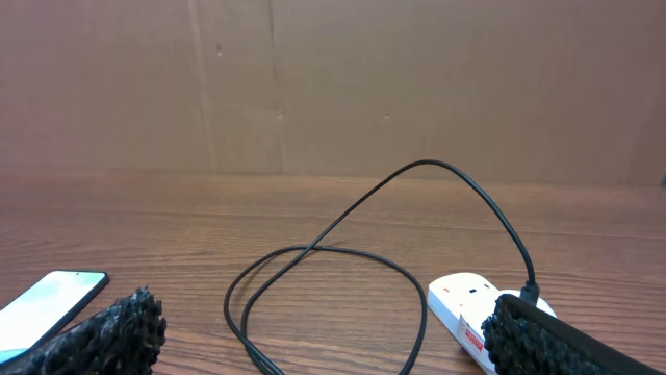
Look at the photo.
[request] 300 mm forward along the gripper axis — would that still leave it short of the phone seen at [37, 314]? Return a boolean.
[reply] False
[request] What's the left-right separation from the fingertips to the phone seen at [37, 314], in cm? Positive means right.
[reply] -29.0
